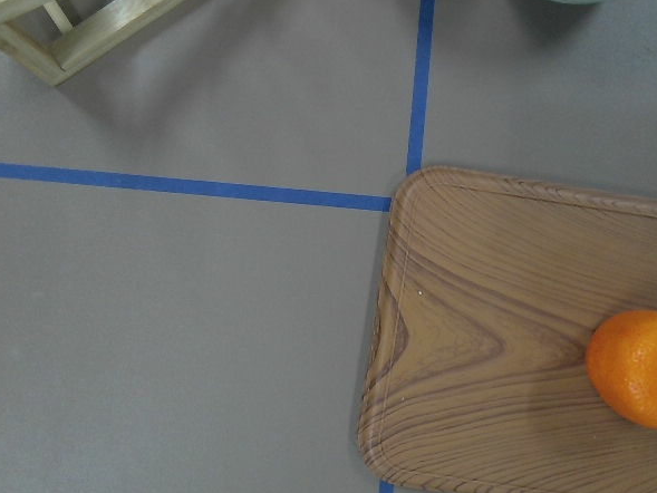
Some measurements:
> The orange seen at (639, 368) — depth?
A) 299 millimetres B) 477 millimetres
A) 299 millimetres
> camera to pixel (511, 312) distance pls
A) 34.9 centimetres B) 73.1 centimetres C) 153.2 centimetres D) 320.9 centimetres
A) 34.9 centimetres
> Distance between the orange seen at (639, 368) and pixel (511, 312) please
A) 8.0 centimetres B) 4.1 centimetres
A) 8.0 centimetres
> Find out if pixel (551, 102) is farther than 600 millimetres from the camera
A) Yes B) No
B) No
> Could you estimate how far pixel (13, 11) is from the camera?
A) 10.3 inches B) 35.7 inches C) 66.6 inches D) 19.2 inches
A) 10.3 inches
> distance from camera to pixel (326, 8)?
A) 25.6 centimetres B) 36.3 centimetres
B) 36.3 centimetres
